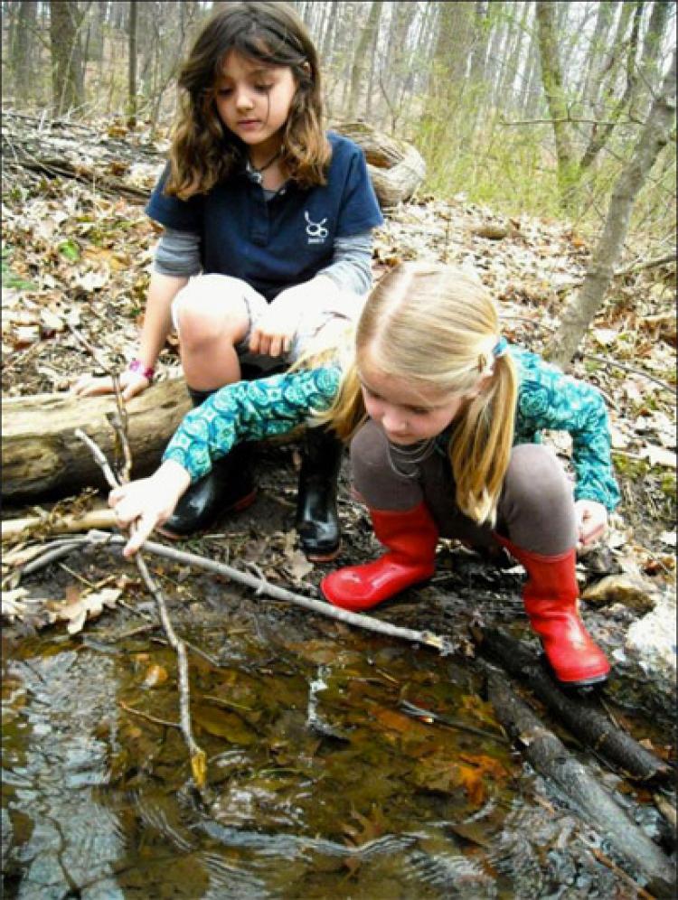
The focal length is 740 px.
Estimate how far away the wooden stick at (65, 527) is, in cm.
249.8
